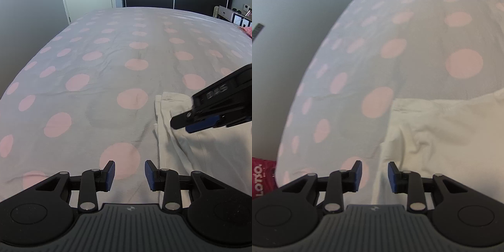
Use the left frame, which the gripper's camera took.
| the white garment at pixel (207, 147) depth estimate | 25cm. |
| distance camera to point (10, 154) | 28cm. |
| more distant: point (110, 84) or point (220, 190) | Point (110, 84). |
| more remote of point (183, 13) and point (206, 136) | Point (183, 13). |
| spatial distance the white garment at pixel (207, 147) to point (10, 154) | 47cm. |
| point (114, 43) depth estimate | 53cm. |
